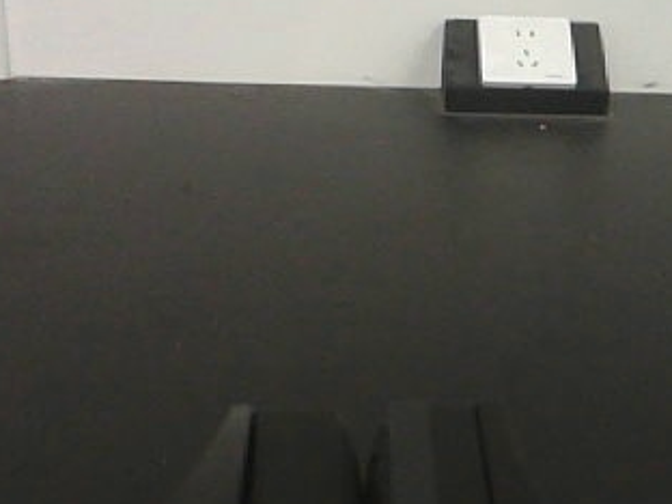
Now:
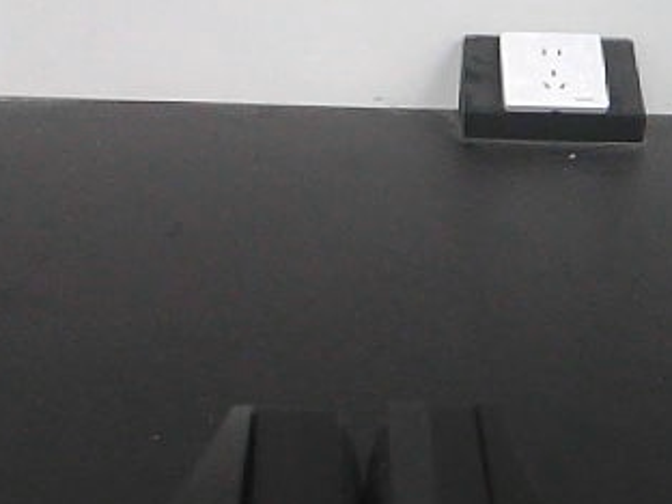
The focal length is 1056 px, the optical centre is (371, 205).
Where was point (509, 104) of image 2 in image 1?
[486, 81]
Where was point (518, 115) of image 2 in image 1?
[494, 91]
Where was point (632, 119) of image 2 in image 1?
[598, 95]
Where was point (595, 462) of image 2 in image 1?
[551, 367]
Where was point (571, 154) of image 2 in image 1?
[542, 125]
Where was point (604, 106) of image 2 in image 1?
[572, 83]
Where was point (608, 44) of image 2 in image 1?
[576, 26]
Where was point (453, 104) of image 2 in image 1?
[435, 82]
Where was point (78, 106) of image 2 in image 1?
[91, 85]
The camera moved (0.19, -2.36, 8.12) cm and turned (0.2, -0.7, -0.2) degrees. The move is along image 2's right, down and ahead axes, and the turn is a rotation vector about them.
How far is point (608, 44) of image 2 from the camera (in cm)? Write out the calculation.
Same point in image 1: (576, 26)
Lens distortion: small
Without the rotation = (576, 26) rotated by (-0.2, 0.7, 0.2) degrees = (590, 30)
Disparity in x = 590 - 608 = -18 px
Pixels from centre = 590 - 371 = 219 px
Depth = (focal length * move right - pixels from centre * move ahead) / disparity = (1056 * 0.19 - 219 * 8.12) / (-18) = (200.64 - 1778.28) / (-18) = -1577.64 / (-18) = 87.6 cm
